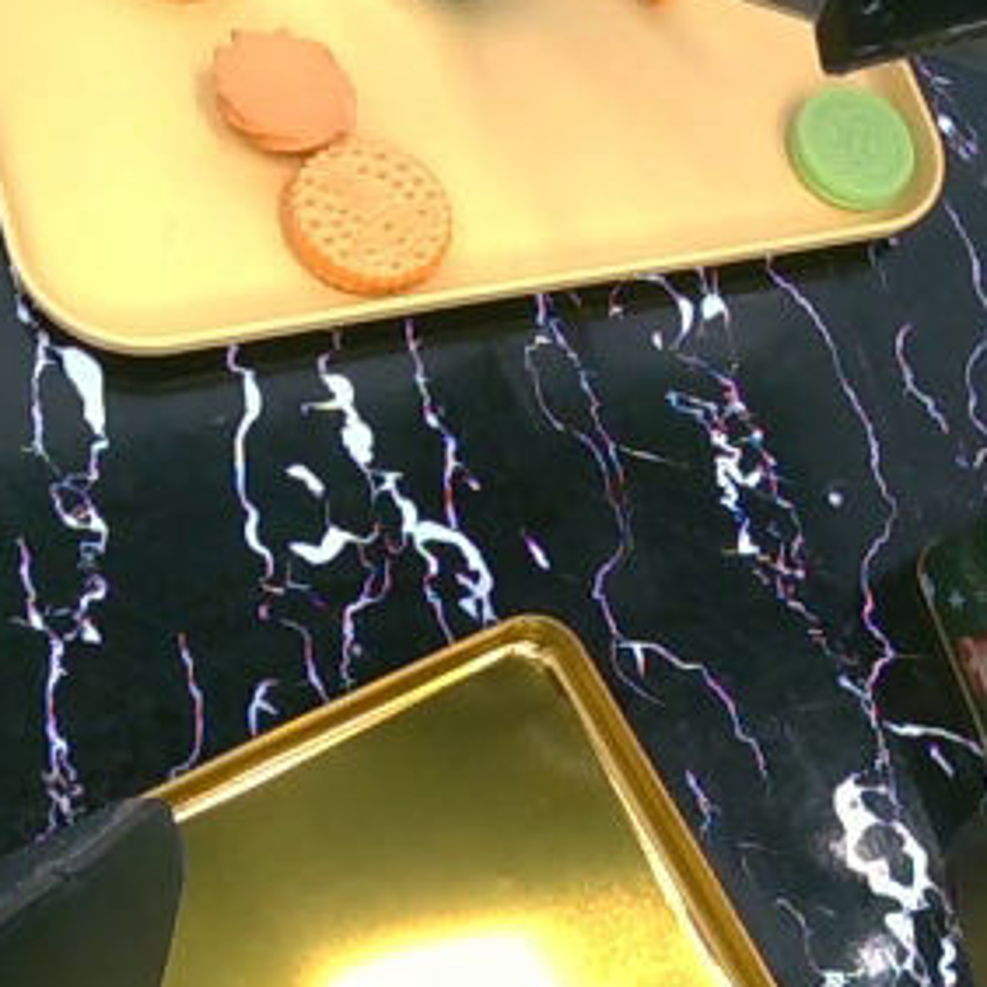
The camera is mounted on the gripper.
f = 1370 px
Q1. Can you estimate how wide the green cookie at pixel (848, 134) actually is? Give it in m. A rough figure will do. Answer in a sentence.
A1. The green cookie at pixel (848, 134) is roughly 0.04 m across.

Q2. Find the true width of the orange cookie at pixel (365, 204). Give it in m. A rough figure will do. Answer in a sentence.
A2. Width-wise, the orange cookie at pixel (365, 204) comes in at 0.05 m.

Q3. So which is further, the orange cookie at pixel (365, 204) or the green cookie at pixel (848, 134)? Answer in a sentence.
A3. Between the orange cookie at pixel (365, 204) and the green cookie at pixel (848, 134), the greater distance from the camera belongs to the green cookie.

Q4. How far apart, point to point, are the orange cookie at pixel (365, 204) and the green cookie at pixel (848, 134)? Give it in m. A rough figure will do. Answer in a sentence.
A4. The straight-line distance between the orange cookie at pixel (365, 204) and the green cookie at pixel (848, 134) is 0.17 m.

